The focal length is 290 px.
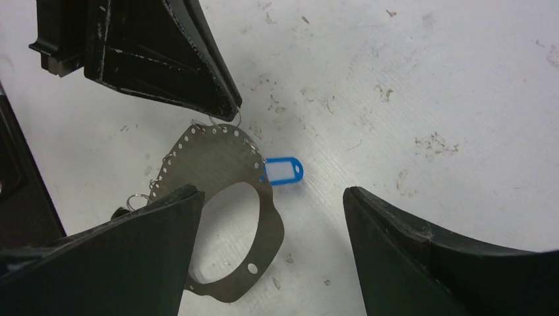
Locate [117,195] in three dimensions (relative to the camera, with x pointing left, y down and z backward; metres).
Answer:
(0.169, 0.041, -0.300)

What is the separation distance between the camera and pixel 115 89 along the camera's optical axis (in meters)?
0.162

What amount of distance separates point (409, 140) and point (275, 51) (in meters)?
0.169

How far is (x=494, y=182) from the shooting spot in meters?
0.247

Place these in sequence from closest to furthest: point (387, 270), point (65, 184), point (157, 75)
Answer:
point (387, 270) → point (157, 75) → point (65, 184)

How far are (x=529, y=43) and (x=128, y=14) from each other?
1.142ft

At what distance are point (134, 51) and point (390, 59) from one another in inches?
9.49

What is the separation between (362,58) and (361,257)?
234mm

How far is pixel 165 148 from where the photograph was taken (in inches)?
12.04

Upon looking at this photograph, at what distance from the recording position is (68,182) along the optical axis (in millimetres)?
315

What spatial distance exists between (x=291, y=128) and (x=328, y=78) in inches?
2.62

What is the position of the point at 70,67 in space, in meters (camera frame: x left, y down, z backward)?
(0.107, -0.047, -0.146)

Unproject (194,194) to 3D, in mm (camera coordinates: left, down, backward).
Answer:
(40, 18, -139)

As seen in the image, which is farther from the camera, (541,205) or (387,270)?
(541,205)

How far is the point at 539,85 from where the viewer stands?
263 mm

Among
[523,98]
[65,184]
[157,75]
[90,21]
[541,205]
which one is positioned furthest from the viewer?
[65,184]

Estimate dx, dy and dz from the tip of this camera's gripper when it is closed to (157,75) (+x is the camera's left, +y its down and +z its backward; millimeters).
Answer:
(68, -67, -19)

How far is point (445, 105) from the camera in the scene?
10.69 inches

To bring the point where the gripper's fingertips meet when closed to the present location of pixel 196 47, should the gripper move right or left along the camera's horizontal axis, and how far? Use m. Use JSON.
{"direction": "left", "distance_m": 0.042}

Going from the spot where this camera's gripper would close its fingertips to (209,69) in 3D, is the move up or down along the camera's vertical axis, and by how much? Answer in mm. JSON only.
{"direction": "up", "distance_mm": 70}

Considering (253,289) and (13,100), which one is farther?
(13,100)

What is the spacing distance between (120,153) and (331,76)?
0.794 feet

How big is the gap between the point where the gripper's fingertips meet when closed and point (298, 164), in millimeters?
111

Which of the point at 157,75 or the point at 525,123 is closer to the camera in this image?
the point at 157,75

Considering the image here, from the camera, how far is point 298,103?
0.295 meters

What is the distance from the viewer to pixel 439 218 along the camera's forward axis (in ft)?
0.809

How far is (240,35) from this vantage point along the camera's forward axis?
32.9cm
